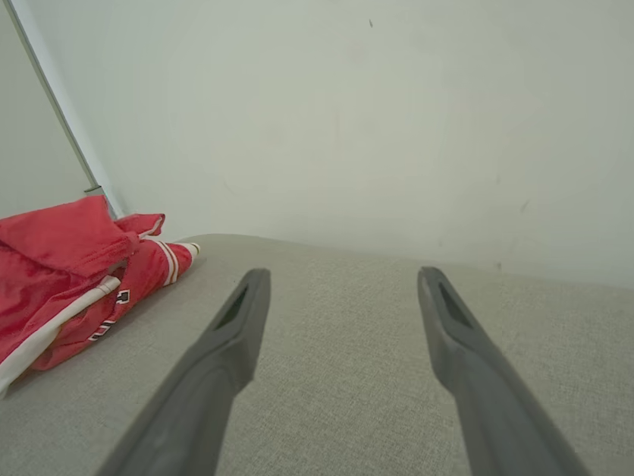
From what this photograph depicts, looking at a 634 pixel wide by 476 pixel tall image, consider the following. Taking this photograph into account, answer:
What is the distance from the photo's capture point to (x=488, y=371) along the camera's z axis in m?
0.070

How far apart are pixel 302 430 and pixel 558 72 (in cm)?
40.0

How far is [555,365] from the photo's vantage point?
9.09 inches

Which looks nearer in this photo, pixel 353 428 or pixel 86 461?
pixel 353 428

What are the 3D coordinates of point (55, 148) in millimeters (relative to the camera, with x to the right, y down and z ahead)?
(-647, -223, 980)

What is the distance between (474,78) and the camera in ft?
1.324

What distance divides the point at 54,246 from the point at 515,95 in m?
0.488

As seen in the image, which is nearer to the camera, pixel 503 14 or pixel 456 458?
pixel 456 458

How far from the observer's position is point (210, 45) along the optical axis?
61.7cm

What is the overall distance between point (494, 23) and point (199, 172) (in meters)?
0.614

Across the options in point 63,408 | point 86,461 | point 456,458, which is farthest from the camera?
point 63,408

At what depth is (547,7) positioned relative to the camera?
0.333 m

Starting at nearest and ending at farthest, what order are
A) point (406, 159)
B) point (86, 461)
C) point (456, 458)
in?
point (456, 458)
point (86, 461)
point (406, 159)

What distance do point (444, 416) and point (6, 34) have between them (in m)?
1.160

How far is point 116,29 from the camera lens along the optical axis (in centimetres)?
73.3

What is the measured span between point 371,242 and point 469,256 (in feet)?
0.527

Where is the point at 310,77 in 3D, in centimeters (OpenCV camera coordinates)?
(-0.8, -22.9, 53.4)

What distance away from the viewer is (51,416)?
0.989 feet

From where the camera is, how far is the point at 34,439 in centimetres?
28.4

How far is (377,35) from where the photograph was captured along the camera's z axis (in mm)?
448

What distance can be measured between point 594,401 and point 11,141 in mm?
1165

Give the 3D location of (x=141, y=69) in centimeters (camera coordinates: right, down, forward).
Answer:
(-33.7, -32.5, 74.9)

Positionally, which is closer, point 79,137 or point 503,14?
point 503,14
